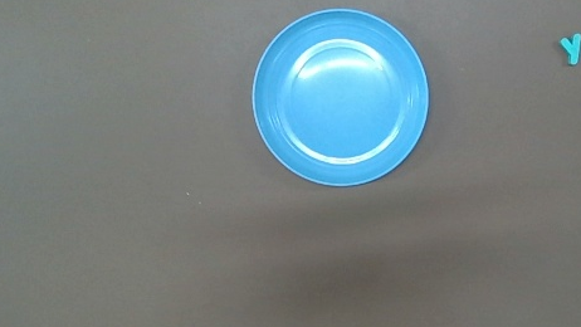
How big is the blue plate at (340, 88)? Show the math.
Actual span ≈ 19.7 cm
Opposite edges: (340, 9), (340, 185)
Span in pixels = 185 − 9 = 176 px
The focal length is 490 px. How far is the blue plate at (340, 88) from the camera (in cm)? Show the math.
Distance from the camera = focal length × actual span ÷ span in pixels = 490 × 19.7 ÷ 176 = 54.8 cm
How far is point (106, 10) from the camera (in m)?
0.55
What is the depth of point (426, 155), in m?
0.58
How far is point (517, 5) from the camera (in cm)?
55.0
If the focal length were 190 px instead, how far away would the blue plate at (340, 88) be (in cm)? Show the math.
Distance from the camera = focal length × actual span ÷ span in pixels = 190 × 19.7 ÷ 176 = 21.3 cm
